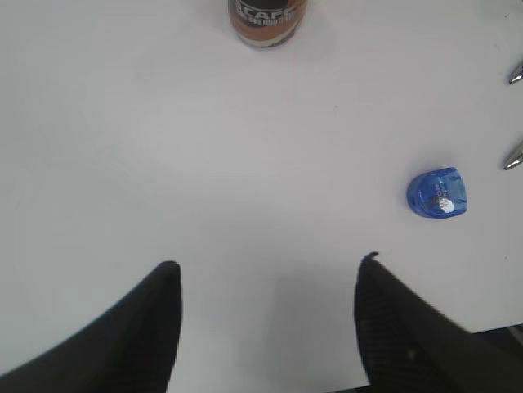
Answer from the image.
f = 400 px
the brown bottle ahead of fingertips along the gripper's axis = 18.9 centimetres.
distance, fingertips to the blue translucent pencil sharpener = 22.1 centimetres.
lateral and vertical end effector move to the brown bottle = Left 0.2 centimetres, up 7.5 centimetres.
